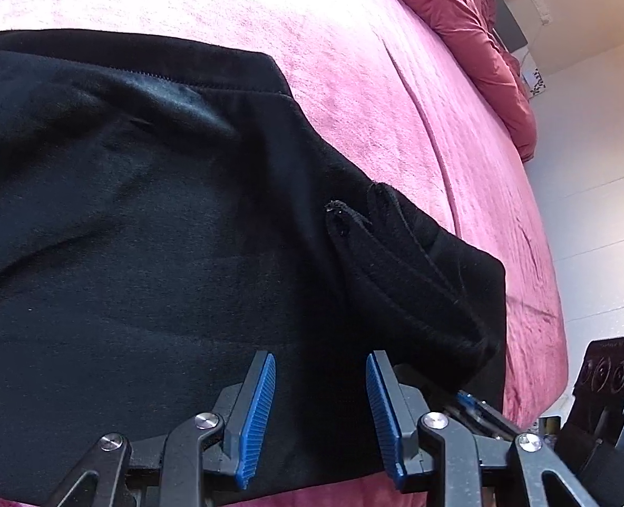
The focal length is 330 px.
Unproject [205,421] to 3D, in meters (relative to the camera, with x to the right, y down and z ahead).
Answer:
(-0.028, 0.044, 0.074)

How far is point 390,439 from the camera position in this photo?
0.073 m

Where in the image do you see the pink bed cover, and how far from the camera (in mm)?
(273, 9), 276 mm

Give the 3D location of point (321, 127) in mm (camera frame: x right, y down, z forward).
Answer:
(8, -104, 253)

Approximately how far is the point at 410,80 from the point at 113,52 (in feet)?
1.474

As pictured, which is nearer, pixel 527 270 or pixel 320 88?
pixel 320 88

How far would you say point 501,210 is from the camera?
0.620 m

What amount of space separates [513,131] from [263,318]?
1.595m

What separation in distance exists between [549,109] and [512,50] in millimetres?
570

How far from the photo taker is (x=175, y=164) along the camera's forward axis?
0.151m

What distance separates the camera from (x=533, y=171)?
1824 mm

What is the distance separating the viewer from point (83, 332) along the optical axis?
0.106 metres

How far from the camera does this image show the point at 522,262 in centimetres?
65.1

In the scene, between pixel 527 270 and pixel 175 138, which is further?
pixel 527 270

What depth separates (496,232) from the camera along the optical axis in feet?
1.734

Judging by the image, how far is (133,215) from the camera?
0.131 meters

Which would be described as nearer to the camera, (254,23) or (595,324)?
(254,23)

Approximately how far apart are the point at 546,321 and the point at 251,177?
3.167 ft
